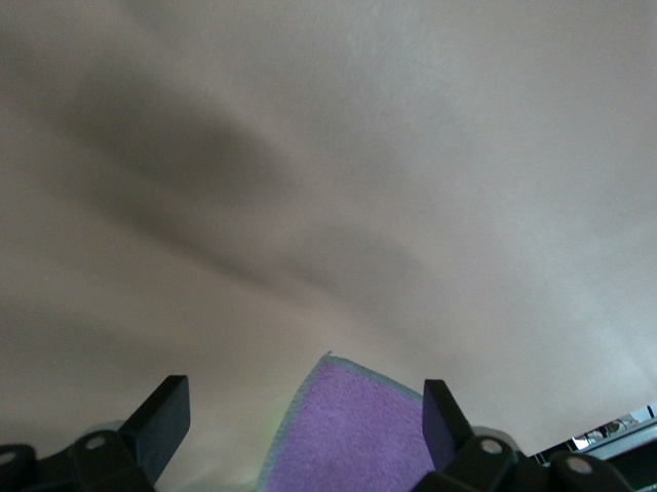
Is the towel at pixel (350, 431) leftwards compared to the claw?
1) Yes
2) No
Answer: 2) No
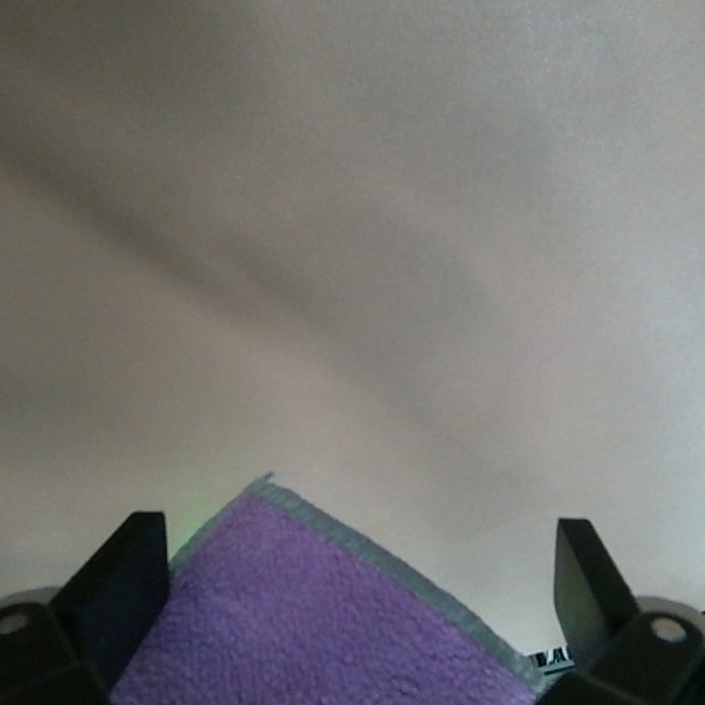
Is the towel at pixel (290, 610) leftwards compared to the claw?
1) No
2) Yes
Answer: 2) Yes
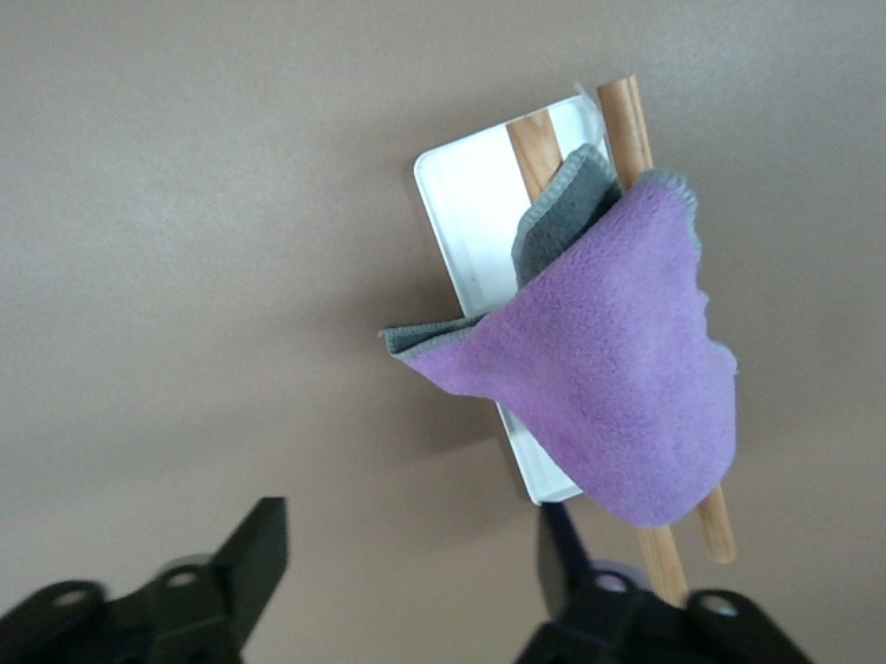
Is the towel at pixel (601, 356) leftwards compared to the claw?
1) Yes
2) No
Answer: 2) No
